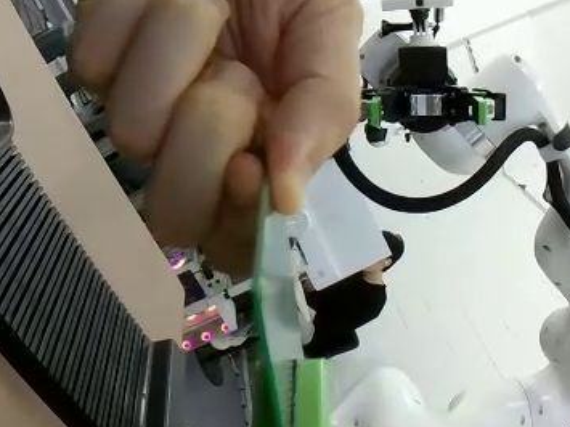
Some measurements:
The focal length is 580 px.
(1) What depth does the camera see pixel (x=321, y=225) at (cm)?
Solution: That's 259.0 centimetres.
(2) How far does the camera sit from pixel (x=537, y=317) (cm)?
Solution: About 368.8 centimetres from the camera.
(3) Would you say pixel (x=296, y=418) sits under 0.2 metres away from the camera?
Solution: yes
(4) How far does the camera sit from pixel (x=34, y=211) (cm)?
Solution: Somewhere near 49.6 centimetres.
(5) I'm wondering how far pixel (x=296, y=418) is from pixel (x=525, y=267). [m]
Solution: Just about 4.339 metres.
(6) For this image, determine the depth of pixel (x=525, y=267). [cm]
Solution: Its depth is about 406.0 centimetres.
